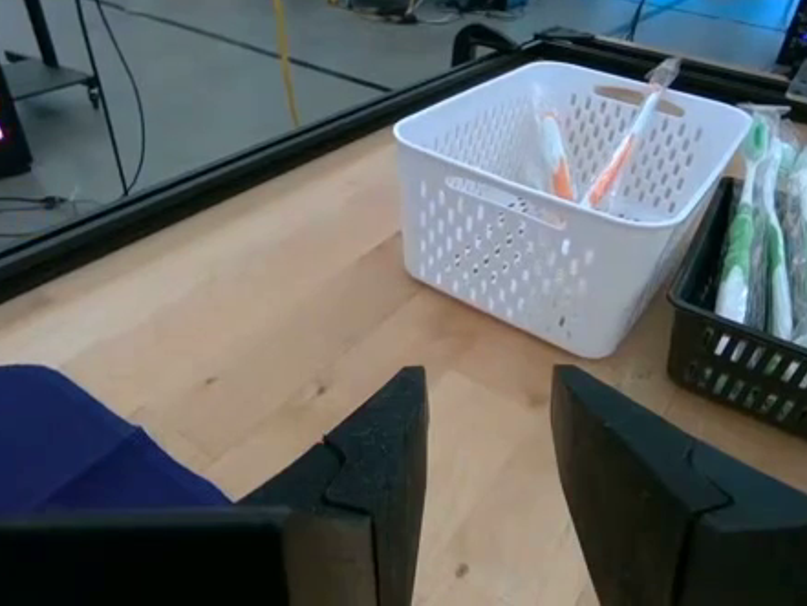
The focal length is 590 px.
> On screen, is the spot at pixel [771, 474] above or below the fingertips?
Below.
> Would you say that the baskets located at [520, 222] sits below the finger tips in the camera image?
No.
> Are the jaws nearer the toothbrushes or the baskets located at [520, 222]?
The baskets.
